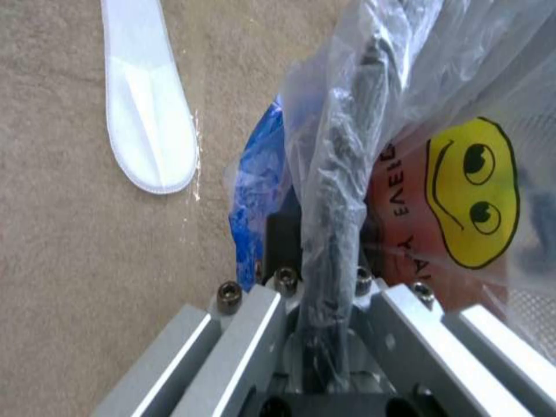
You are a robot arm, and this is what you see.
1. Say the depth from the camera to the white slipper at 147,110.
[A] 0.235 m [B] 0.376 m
B
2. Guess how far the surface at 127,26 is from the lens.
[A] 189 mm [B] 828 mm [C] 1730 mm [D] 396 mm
D
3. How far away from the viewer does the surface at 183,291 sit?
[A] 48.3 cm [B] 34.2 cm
B
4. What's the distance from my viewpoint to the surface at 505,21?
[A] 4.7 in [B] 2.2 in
A
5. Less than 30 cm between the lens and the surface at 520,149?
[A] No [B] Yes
B
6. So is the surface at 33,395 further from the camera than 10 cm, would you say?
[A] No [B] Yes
B
